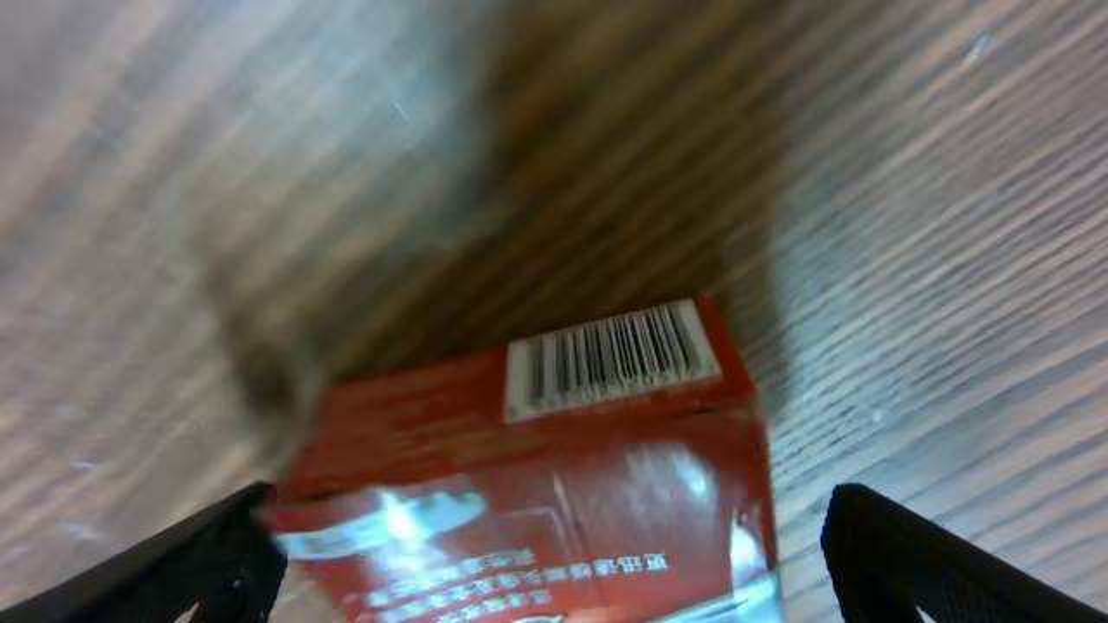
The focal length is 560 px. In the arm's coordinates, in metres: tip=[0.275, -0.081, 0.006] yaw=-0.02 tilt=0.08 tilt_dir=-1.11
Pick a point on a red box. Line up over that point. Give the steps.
Red box: at (525, 483)
Going straight down, the gripper lands at: (547, 515)
Gap right in the picture: about -0.003 m
Gap up in the picture: about 0.018 m
Picture right, in the arm's axes = (cos(yaw), sin(yaw)) = (cos(-0.02), sin(-0.02)) = (1.000, -0.020)
Picture up, in the arm's axes = (-sin(yaw), cos(yaw)) = (0.020, 1.000)
Move = gap right * picture right + gap up * picture up = -0.003 * (1.000, -0.020) + 0.018 * (0.020, 1.000) = (-0.003, 0.018) m
Goal = tip + move = (0.275, -0.081) + (-0.003, 0.018) = (0.272, -0.063) m
Length of the move = sqrt((-0.003)^2 + 0.018^2) = 0.018 m
Lined up before the move (within 0.02 m)? 0.018 < 0.02, so yes
